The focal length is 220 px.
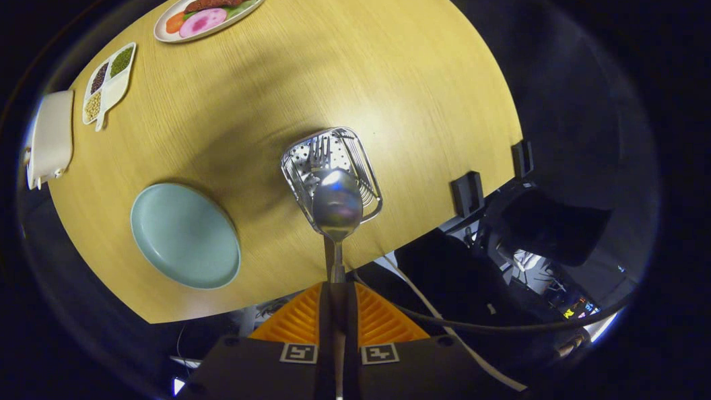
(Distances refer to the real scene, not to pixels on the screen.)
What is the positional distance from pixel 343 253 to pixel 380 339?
0.917 ft

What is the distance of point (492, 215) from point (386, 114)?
1.028 m

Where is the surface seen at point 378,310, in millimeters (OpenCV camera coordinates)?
(13, 68, 105)

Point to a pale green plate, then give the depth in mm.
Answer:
[185,234], 264 mm

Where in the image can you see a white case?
(51,136)

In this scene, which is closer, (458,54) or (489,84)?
(458,54)

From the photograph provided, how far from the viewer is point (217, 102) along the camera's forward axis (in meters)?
0.223

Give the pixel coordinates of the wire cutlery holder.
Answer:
(359, 150)

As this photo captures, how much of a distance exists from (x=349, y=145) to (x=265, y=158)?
112mm

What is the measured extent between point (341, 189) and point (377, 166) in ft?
0.548

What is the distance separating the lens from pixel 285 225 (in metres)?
0.308

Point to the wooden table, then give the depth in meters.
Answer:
(324, 71), 0.244 meters

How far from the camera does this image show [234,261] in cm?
29.1

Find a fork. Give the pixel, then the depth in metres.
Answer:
(319,153), 0.271 metres

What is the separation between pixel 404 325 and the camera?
0.087 meters

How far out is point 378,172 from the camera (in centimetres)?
31.5

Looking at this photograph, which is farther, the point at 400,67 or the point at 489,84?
the point at 489,84

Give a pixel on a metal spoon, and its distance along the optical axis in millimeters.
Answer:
(337, 205), 152 millimeters

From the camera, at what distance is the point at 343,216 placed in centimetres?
15.2

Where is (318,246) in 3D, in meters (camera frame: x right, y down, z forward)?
(-0.058, 0.085, 0.337)

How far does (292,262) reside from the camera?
0.337 meters

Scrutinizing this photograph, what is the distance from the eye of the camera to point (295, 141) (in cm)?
26.9

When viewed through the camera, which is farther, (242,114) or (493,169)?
(493,169)
